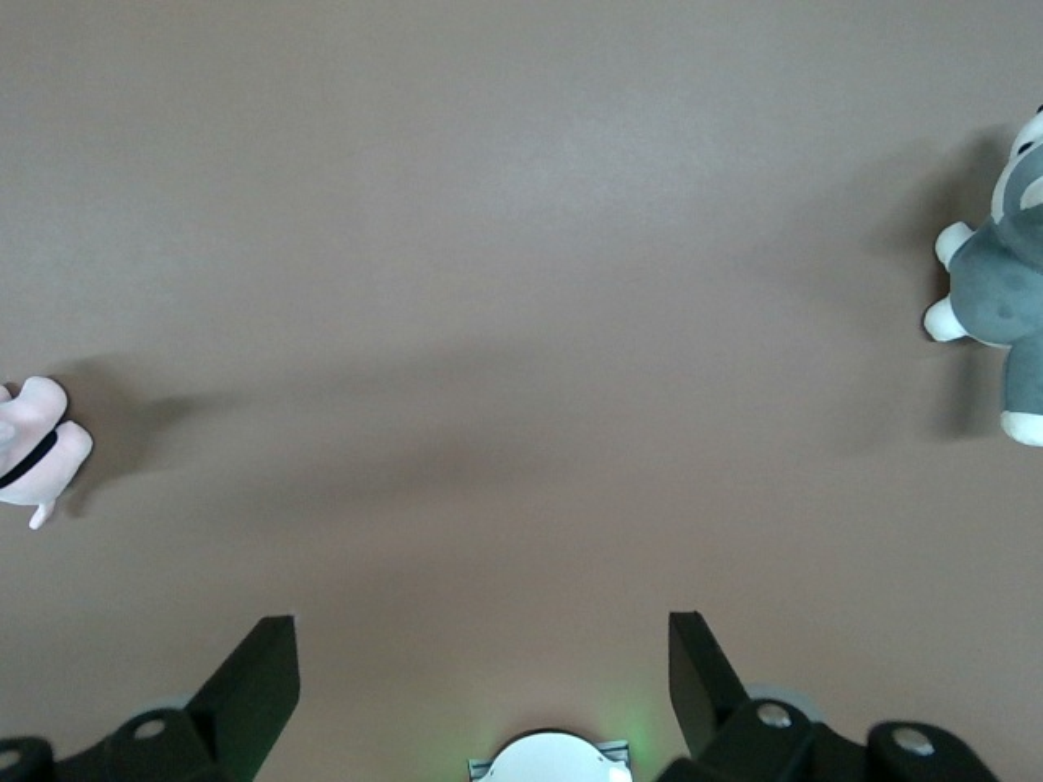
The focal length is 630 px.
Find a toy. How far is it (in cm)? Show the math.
Position in the image: (44, 452)
Edge pixels: (46, 378), (46, 520)
Size in the image = 520 - 378 = 142 px
Actual size ≈ 14.5 cm
Distance = focal length × actual size / size in the image = 630 × 14.5 / 142 = 64.3 cm
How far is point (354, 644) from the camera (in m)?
0.690
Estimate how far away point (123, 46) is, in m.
0.553
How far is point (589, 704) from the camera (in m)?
0.710
